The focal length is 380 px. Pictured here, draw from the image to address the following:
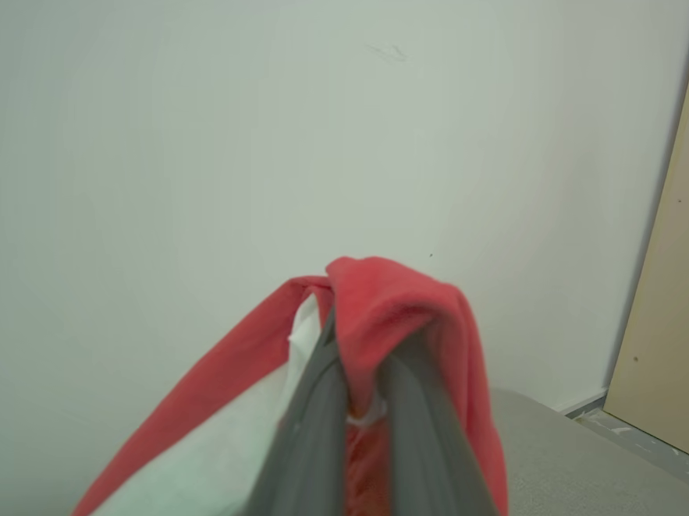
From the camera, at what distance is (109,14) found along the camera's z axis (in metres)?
0.392

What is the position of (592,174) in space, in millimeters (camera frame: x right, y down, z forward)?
(554, -188, 815)

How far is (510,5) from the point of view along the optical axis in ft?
2.024

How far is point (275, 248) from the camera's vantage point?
20.75 inches

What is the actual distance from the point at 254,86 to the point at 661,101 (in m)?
0.994

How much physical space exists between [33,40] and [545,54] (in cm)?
74.9

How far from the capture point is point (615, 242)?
91.7 cm

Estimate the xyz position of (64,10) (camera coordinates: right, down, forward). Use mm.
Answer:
(-272, -241, 375)

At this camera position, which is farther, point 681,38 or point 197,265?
point 681,38

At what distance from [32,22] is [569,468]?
74.8 cm

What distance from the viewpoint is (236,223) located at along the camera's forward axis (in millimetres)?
496

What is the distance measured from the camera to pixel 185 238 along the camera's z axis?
1.546 feet

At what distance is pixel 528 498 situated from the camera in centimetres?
36.4

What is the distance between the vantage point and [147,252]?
0.455 m

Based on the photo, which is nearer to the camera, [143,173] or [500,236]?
[143,173]

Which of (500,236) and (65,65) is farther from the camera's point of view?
(500,236)

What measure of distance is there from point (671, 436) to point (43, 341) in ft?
4.564
